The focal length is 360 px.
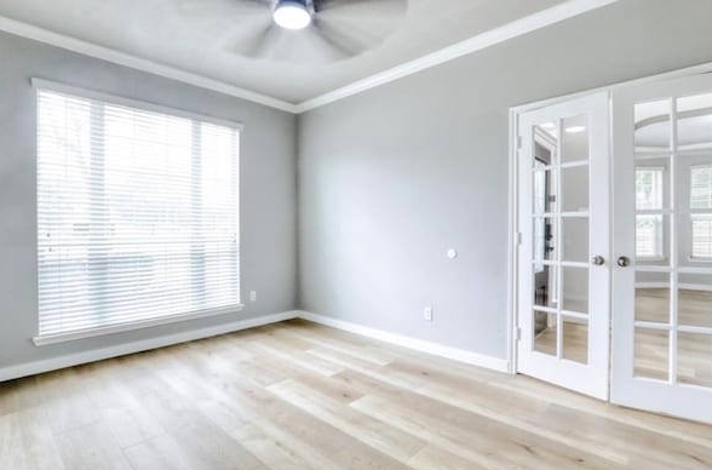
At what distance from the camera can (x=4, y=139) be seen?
2761mm

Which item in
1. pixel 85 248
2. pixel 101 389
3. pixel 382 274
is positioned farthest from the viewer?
pixel 382 274

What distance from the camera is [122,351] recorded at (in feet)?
11.0

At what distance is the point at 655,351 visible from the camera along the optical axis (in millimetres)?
2610

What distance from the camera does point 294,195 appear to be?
4802 millimetres

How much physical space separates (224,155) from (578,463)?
4.03 meters

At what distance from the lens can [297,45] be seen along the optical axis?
3063 millimetres

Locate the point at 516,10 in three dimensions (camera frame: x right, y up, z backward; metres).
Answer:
(1.17, 1.64, -2.65)

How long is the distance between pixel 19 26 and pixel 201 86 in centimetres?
144

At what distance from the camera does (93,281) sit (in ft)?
10.4

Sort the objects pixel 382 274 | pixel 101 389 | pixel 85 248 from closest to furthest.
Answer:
1. pixel 101 389
2. pixel 85 248
3. pixel 382 274

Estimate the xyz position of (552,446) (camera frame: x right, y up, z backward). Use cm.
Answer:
(107, -115, -197)

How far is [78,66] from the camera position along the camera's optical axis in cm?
310

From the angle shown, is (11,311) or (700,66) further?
(11,311)

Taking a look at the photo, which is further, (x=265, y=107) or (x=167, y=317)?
(x=265, y=107)

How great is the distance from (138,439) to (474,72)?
3.58 metres

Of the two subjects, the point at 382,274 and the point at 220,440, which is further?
the point at 382,274

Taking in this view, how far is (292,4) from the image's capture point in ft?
6.94

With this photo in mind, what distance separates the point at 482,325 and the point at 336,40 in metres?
2.69

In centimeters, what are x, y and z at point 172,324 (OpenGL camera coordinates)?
(-190, -92, -371)

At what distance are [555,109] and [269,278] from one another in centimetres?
348

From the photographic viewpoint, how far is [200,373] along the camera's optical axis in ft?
9.68

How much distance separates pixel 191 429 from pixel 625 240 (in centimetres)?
298
